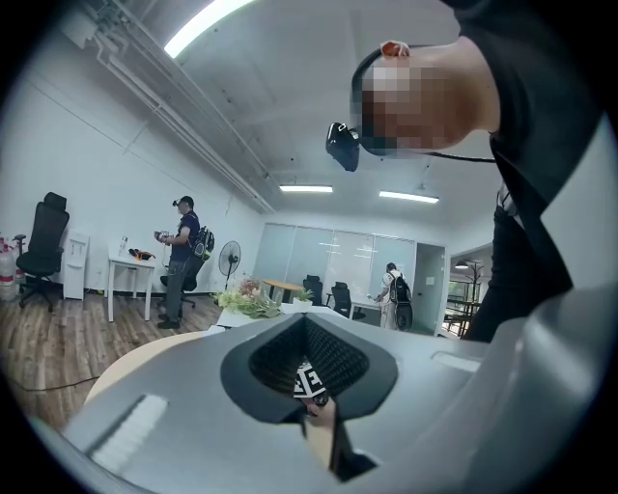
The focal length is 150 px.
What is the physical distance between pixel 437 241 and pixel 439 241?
0.065 meters

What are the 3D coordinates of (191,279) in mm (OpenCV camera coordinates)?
(-2048, 601, 2141)

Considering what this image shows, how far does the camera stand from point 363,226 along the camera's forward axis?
12.851ft

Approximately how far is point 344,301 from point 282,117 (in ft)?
13.132

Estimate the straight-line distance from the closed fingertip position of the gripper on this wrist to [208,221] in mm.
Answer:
3574

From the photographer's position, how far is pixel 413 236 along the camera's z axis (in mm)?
3509

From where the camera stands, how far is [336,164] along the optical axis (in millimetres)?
3348

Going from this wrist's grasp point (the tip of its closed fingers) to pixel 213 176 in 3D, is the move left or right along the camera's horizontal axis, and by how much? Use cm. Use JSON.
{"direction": "left", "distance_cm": 212.7}

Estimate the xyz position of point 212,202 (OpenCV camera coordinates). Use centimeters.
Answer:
(-214.7, -98.4, 289.2)

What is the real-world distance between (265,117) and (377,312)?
479.2 cm

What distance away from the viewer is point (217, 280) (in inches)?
130.01

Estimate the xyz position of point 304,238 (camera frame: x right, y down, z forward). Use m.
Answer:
(-0.091, -0.194, 4.227)

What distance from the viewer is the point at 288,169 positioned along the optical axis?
387.0 cm

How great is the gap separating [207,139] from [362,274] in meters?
4.857

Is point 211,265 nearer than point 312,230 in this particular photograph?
Yes

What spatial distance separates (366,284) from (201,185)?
4480mm

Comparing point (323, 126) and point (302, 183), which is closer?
point (323, 126)

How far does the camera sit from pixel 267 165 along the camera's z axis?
3.848 m

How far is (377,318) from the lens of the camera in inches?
115.53

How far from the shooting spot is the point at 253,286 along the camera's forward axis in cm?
39.3

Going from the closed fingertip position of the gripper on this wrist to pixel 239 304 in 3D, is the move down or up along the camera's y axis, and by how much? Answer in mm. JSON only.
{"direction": "down", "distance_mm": 101}

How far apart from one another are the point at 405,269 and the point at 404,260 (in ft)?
0.840

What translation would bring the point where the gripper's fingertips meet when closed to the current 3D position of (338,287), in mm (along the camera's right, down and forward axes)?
(742, 967, 3331)

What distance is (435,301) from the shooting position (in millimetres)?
3130

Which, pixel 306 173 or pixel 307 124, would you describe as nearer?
pixel 307 124
